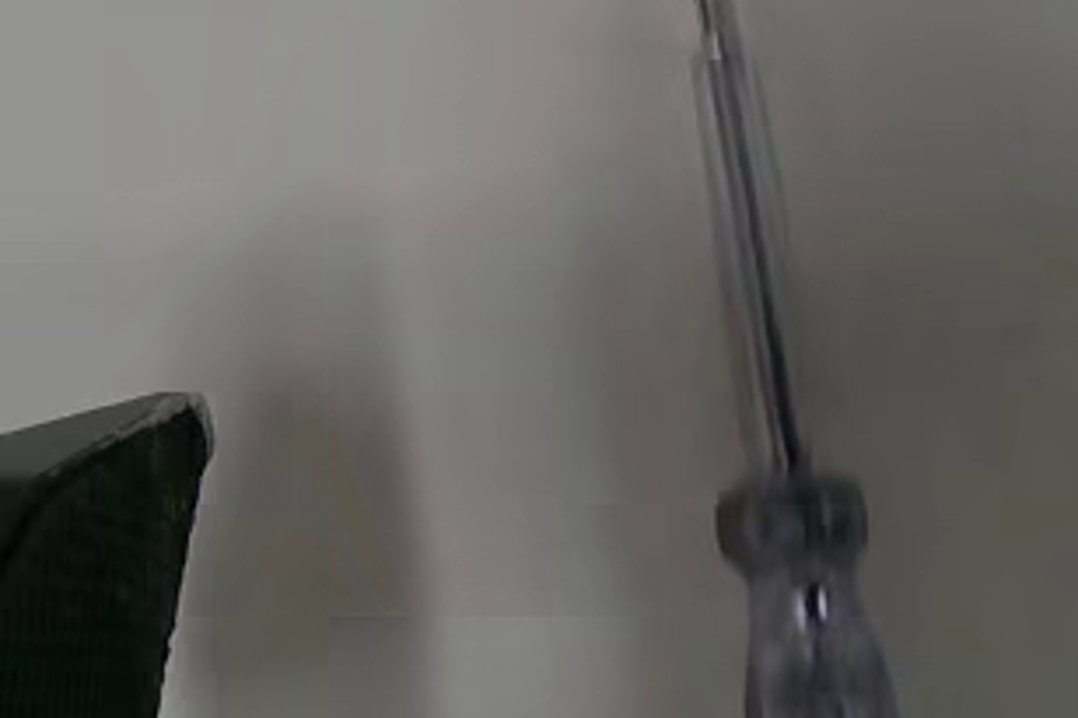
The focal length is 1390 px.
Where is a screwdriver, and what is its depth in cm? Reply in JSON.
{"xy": [789, 520], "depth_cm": 11.6}
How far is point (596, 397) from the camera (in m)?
0.118
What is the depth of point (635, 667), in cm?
11.4
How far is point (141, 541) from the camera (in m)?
0.090
